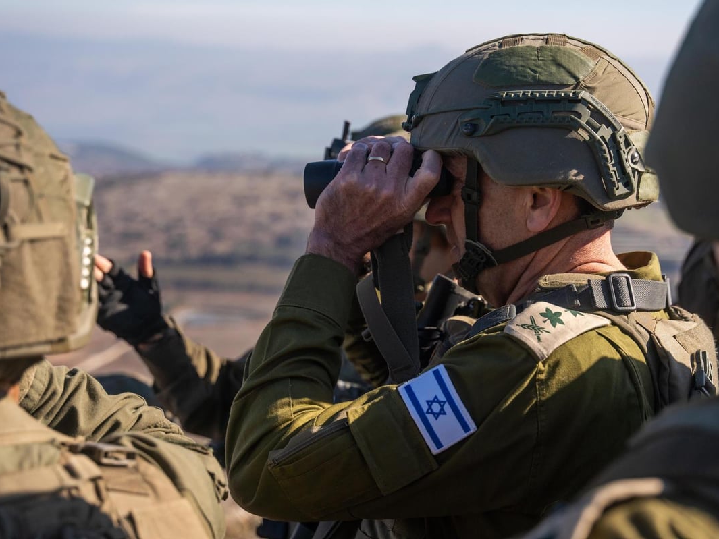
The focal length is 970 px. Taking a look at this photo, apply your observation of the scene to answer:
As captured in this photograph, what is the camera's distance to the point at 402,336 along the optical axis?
3321mm

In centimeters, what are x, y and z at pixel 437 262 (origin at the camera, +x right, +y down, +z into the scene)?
(42, -4, 519)

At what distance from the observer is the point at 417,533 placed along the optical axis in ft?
9.15

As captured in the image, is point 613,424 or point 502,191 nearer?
point 613,424

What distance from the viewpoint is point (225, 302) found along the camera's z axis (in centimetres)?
2022

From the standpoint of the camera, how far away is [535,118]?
2903 millimetres

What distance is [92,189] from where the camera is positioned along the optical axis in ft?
6.88

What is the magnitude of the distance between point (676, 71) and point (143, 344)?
12.2 feet

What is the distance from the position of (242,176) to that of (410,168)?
3356cm

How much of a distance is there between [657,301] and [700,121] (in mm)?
1279

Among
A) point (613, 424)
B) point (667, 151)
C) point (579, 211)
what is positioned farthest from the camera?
point (579, 211)

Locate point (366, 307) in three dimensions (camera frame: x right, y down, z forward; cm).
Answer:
(3, 13, 336)

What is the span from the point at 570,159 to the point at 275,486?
50.4 inches

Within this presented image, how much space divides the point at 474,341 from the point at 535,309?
0.62 ft

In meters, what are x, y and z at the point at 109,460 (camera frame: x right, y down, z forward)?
(-0.53, 0.41, 2.07)

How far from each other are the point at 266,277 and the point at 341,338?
813 inches

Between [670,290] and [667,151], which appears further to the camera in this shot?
[670,290]

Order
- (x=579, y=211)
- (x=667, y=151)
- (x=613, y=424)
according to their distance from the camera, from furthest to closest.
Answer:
(x=579, y=211) → (x=613, y=424) → (x=667, y=151)

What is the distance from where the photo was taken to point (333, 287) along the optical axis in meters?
3.04

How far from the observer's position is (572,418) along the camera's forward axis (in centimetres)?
254

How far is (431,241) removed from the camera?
5.24 meters

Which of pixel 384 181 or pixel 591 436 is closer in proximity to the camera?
pixel 591 436

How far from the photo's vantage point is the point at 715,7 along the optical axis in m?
1.71
